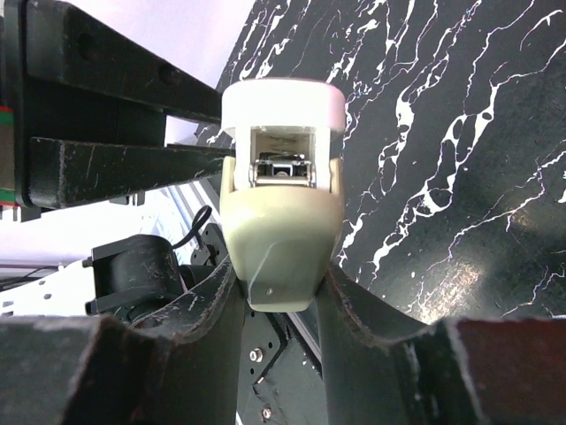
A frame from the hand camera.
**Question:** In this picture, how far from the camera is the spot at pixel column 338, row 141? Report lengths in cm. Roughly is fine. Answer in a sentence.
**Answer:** From where the picture was taken, the spot at pixel column 338, row 141 is about 33 cm away.

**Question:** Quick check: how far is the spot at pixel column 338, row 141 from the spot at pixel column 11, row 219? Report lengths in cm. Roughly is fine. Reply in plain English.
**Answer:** Straight-line distance, the spot at pixel column 338, row 141 to the spot at pixel column 11, row 219: 27 cm.

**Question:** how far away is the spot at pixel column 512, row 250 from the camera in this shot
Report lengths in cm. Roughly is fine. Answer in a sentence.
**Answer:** In camera coordinates, the spot at pixel column 512, row 250 has a depth of 21 cm.

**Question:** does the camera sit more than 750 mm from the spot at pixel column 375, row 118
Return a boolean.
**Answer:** false

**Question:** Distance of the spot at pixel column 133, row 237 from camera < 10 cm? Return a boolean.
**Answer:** false

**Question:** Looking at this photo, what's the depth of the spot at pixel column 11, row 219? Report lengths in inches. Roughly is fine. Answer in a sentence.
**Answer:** The range from the camera to the spot at pixel column 11, row 219 is 4 in.

